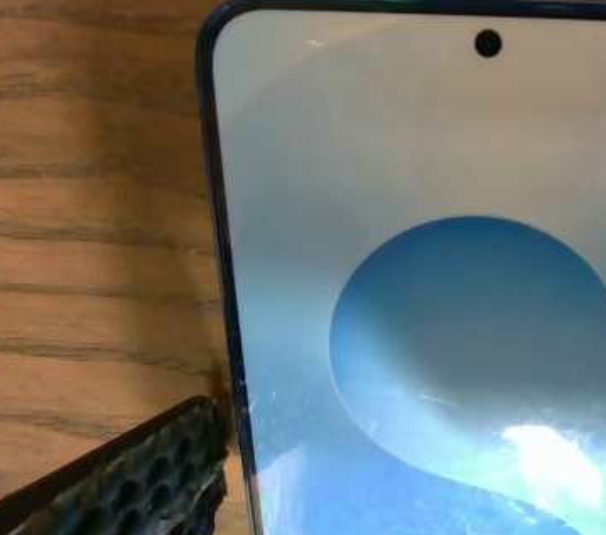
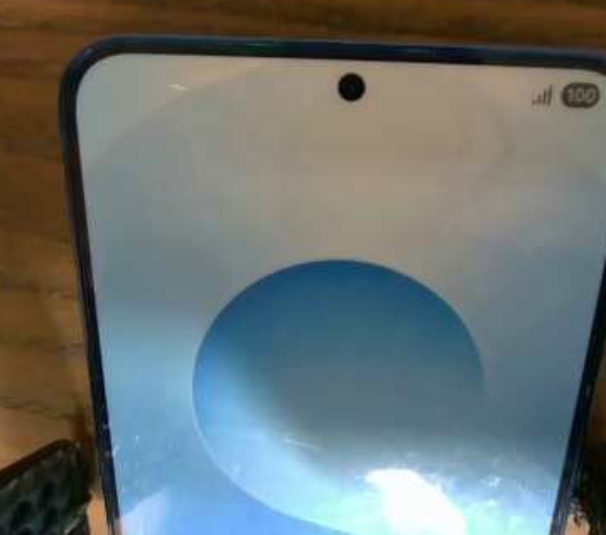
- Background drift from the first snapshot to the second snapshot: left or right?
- left
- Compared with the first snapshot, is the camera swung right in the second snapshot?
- yes
